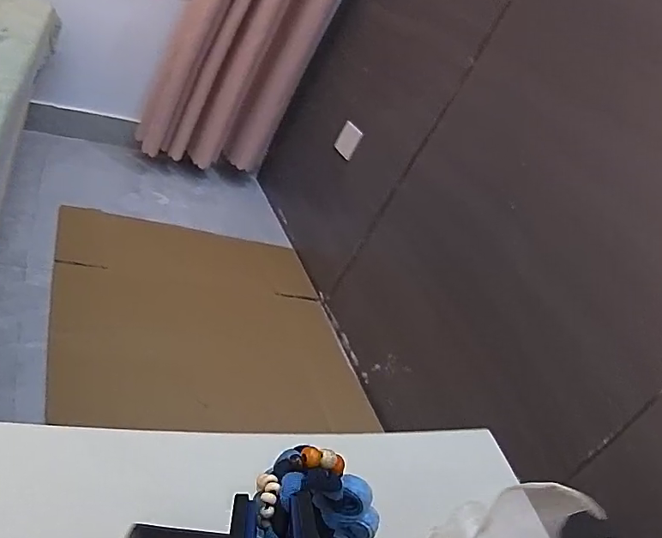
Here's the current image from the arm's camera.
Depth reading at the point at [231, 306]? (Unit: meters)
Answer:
about 1.219 metres
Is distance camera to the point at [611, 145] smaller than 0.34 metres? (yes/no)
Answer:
no
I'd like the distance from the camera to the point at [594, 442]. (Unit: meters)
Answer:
about 0.722 metres
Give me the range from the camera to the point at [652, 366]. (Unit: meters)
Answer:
about 0.677 metres
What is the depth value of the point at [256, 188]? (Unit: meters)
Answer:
about 1.842 metres
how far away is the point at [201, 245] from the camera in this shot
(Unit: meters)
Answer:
about 1.376 metres
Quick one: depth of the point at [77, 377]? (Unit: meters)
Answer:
about 0.839 metres
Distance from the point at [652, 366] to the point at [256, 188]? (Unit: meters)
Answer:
about 1.437 metres
